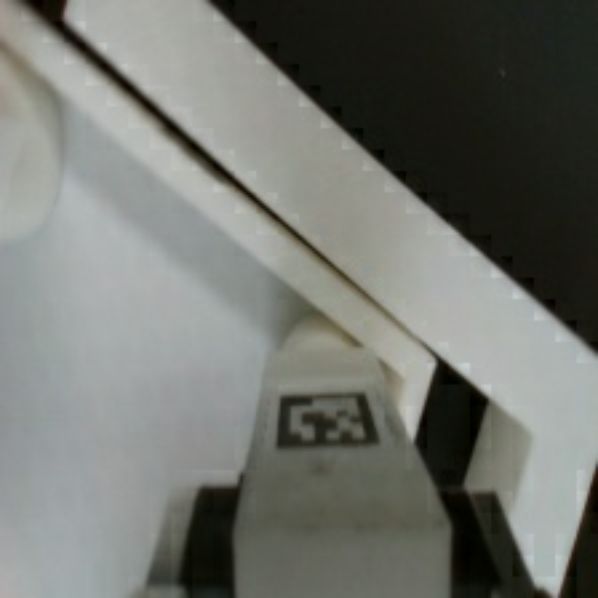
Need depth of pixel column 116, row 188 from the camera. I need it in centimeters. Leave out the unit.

14.4

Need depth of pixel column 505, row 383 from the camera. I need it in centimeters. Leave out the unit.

12.4

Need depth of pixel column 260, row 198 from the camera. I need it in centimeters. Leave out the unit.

12.2

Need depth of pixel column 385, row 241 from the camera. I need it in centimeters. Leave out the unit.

12.1

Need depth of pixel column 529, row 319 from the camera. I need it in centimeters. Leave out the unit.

12.3

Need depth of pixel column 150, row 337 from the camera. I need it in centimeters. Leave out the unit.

14.8

